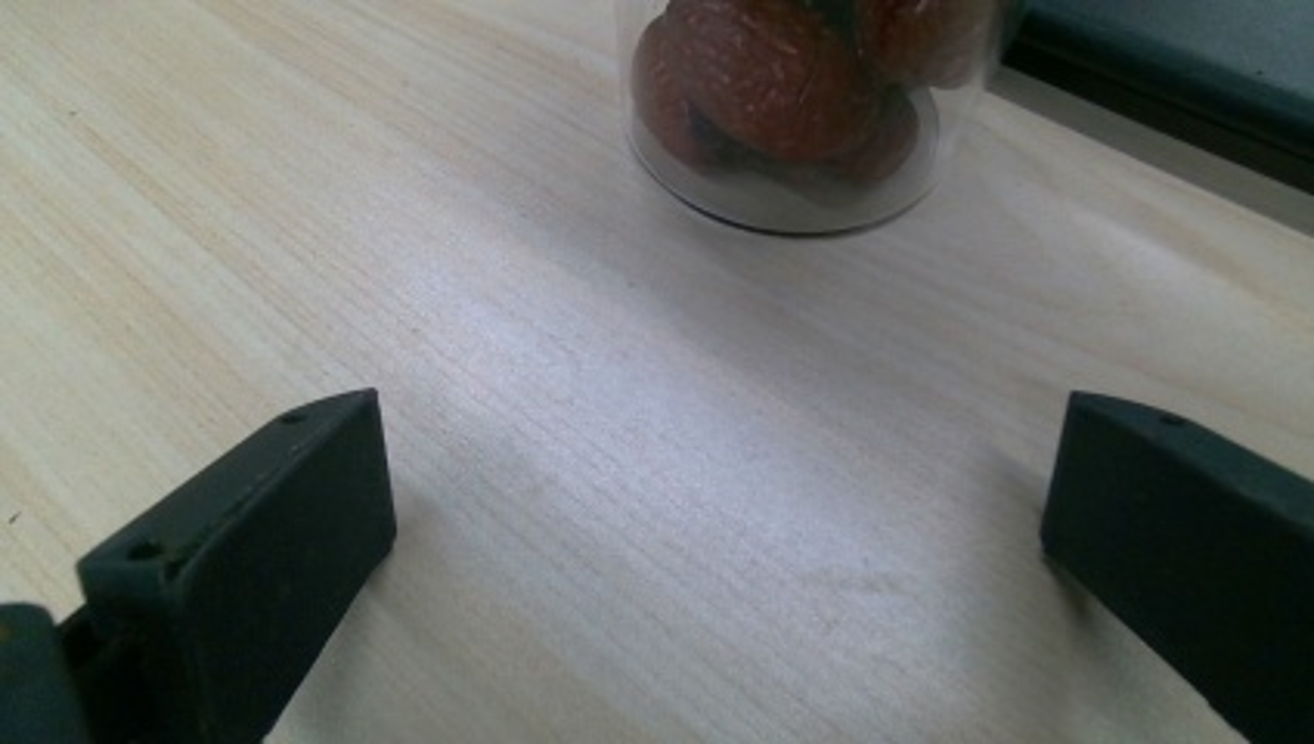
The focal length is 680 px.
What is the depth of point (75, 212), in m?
0.12
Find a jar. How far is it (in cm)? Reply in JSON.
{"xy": [801, 100], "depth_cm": 9.8}
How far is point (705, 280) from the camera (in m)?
0.12
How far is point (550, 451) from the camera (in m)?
0.10
